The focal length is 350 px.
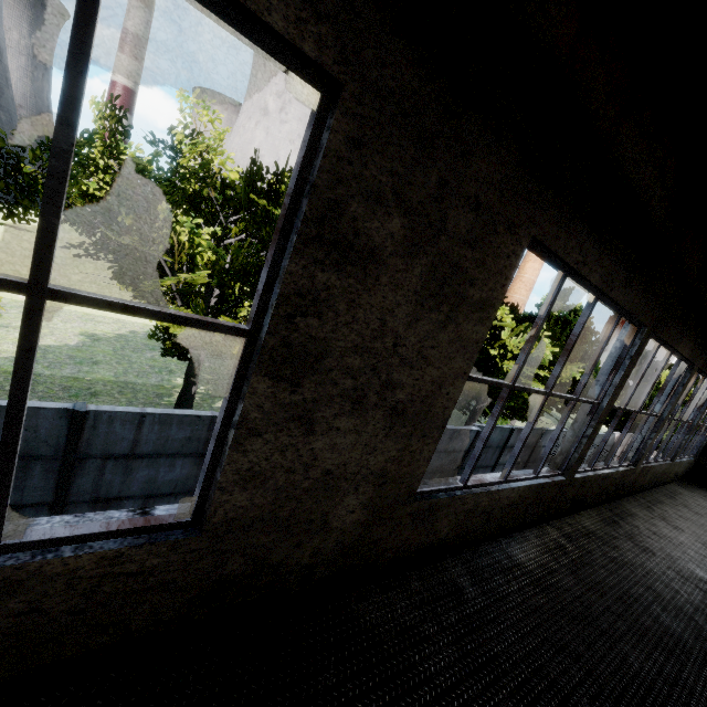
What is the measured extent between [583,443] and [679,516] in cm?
641

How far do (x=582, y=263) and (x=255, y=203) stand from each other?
10874 mm

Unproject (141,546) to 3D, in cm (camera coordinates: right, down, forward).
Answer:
(-121, 110, 201)

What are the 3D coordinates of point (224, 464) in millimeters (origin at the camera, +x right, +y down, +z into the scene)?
(-769, 664, 2113)

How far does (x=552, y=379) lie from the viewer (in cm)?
434

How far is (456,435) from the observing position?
12.1 meters

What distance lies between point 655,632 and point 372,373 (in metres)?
5.20

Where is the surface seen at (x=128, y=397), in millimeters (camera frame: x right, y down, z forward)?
(-8645, 1678, 13594)

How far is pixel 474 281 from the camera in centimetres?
273

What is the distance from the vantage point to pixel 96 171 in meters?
8.50

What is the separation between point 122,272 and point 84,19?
11.4 m

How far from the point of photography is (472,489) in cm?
416

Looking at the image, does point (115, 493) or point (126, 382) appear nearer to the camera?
point (115, 493)

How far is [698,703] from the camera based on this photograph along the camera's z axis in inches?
140

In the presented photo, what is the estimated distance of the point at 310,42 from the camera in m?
1.55

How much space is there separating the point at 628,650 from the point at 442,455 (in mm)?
8317

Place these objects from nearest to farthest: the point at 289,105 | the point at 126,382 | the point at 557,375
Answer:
the point at 557,375 → the point at 126,382 → the point at 289,105

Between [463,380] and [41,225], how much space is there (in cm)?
291

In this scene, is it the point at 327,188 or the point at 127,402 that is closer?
the point at 327,188

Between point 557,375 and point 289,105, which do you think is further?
point 289,105

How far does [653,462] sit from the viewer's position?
9.55 metres

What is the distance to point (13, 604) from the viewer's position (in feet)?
5.74

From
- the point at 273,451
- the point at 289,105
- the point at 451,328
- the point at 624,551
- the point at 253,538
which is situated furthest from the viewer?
the point at 289,105
